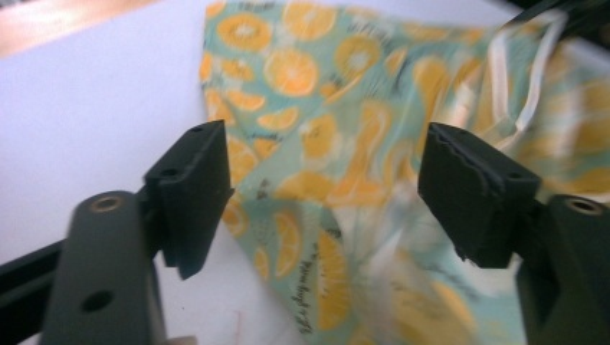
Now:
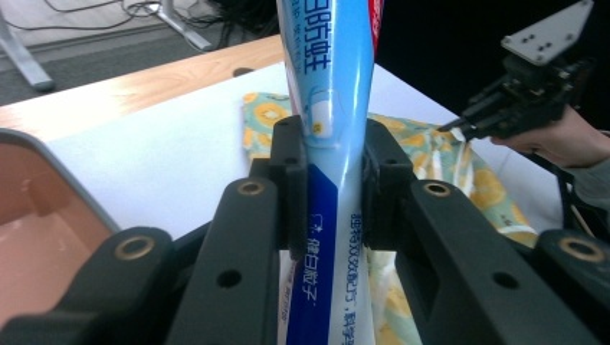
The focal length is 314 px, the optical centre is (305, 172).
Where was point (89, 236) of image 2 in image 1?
out of view
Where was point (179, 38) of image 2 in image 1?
out of view
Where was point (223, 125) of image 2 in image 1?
[177, 53]
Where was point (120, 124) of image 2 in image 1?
[21, 58]
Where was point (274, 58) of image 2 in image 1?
out of view
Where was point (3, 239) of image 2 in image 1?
out of view
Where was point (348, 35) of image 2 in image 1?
out of view
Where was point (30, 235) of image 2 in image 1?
out of view
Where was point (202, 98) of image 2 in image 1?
[150, 17]
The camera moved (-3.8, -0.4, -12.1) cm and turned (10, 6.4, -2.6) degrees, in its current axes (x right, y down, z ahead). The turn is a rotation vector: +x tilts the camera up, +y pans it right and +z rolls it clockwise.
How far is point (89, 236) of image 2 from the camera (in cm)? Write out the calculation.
Match in image 1: out of view, so can't triangulate
Depth by eye ≈ 24.8 cm
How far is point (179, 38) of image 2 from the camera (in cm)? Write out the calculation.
Match in image 1: out of view, so can't triangulate
Depth by eye ≈ 175.9 cm
